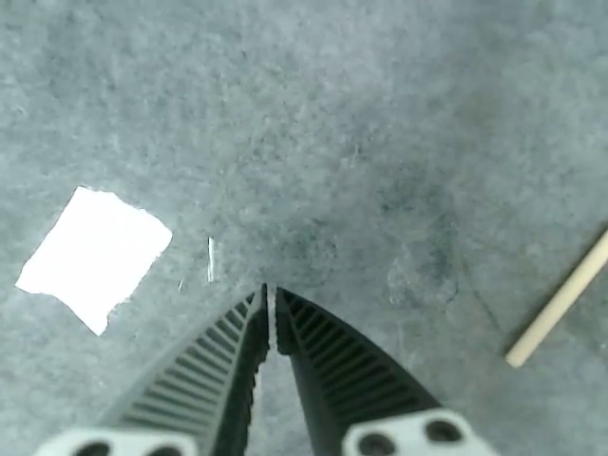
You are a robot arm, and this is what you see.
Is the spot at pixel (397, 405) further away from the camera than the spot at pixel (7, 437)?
Nope
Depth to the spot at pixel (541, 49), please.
Roughly 13.9 centimetres
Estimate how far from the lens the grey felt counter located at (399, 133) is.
Roughly 14.0 centimetres
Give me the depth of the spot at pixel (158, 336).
Roughly 14.6 centimetres
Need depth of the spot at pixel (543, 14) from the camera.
Roughly 13.7 centimetres
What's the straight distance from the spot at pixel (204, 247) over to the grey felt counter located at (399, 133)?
Roughly 7.4 centimetres
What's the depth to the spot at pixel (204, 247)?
Roughly 14.2 centimetres
